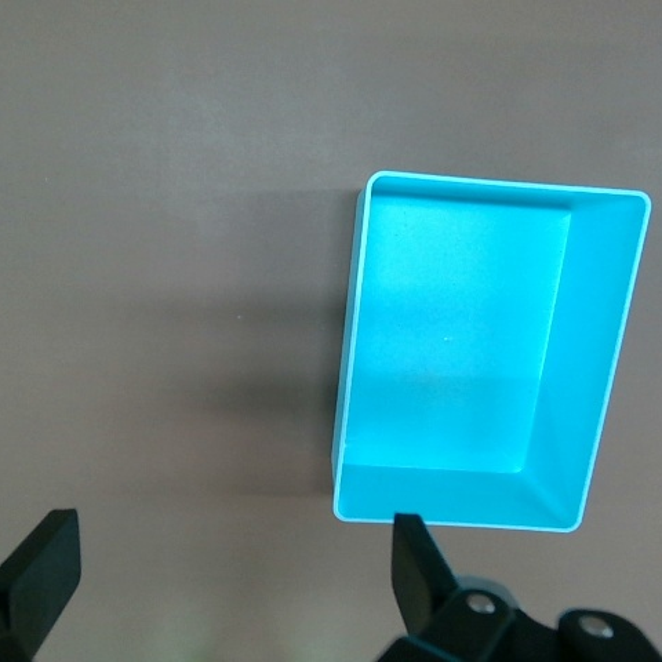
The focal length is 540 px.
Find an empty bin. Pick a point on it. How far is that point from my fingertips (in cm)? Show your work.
Where the fingertips would meet: pixel (241, 527), depth ≈ 16.4 cm
Empty bin: pixel (479, 359), depth ≈ 57.2 cm
Ahead = object depth - fingertip depth = 57.2 - 16.4 = 40.8 cm
Right of the fingertips ≈ 22.9 cm
Down from the fingertips ≈ -3.2 cm
Distance = √(ahead² + right² + down²) = √(40.8² + 22.9² + (-3.2)²) = 46.9 cm
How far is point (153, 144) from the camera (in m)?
0.522
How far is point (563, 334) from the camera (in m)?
0.542
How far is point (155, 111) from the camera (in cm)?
51.5
